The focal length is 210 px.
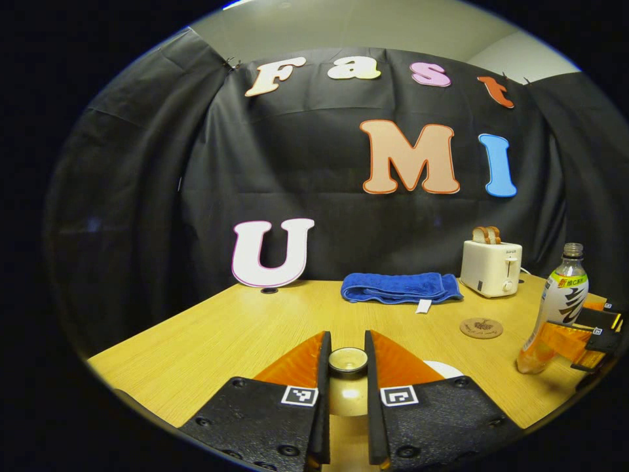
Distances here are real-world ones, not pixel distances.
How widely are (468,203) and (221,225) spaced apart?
101.9 centimetres

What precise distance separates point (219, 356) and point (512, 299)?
2.399ft

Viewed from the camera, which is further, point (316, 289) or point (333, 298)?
point (316, 289)

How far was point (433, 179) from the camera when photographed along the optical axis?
0.660 m

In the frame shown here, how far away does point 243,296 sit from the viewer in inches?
22.58

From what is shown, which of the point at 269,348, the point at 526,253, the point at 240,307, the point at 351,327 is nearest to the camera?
the point at 269,348

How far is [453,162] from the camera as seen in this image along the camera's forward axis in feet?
2.080

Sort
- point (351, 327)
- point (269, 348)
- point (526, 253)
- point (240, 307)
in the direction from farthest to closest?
point (526, 253) > point (240, 307) > point (351, 327) > point (269, 348)

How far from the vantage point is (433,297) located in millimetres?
471

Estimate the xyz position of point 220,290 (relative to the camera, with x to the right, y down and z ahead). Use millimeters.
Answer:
(-412, 259, 812)

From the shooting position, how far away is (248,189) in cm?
86.8

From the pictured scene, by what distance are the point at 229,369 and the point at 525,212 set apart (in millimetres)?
1140

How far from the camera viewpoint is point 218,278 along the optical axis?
0.813 meters

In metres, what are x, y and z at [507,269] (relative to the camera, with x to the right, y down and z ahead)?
(0.538, 0.108, 0.399)

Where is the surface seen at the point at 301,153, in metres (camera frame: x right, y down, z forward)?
(-0.066, -0.381, 0.803)

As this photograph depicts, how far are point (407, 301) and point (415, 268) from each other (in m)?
0.298

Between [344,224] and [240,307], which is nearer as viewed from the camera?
[240,307]

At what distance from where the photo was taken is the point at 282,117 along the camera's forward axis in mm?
799

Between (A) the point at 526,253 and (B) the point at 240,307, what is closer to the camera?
(B) the point at 240,307

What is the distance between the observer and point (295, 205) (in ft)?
2.789

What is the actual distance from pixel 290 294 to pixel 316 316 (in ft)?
0.580

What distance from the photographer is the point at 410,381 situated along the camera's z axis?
0.067 metres

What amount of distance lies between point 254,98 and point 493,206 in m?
1.269
